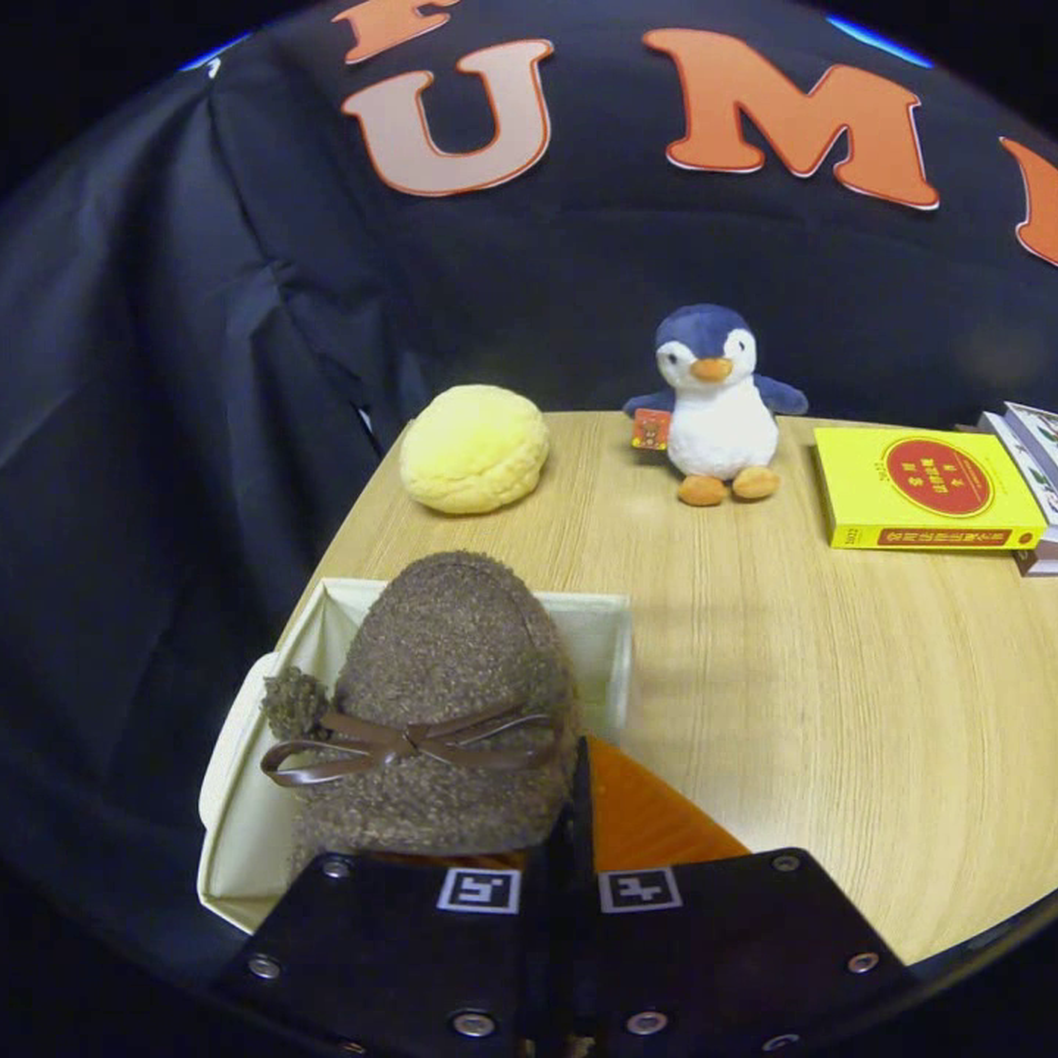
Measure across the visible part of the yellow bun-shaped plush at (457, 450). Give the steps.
Actual size: about 16.2 cm
Edges: (398, 450), (548, 450)
Size in pixels = 548 - 398 = 150 px
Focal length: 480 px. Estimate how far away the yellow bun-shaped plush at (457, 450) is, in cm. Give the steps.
Distance = focal length * actual size / size in pixels = 480 * 16.2 / 150 = 51.8 cm
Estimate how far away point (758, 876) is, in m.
0.061
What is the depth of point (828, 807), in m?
0.280
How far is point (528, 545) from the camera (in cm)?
50.2
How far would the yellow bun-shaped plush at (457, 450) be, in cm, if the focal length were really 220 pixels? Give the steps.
Distance = focal length * actual size / size in pixels = 220 * 16.2 / 150 = 23.8 cm
